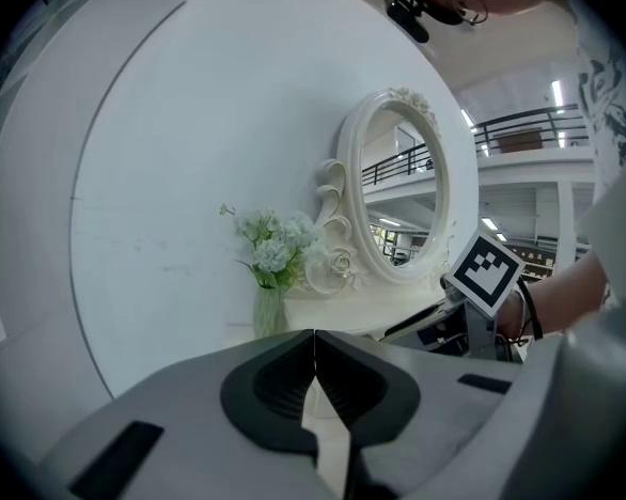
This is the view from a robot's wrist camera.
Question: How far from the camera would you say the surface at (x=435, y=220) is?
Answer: 56.9 cm

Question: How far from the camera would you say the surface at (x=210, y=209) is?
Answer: 31.2 cm

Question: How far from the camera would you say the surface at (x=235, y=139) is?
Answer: 30.4 cm

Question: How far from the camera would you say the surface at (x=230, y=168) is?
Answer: 31.3 cm

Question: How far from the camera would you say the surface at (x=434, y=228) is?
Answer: 56.4 cm

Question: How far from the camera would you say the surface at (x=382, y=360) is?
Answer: 6.5 cm

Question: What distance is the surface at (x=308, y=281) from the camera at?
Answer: 35.2 cm

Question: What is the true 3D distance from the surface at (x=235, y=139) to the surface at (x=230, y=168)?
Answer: 7.0 cm

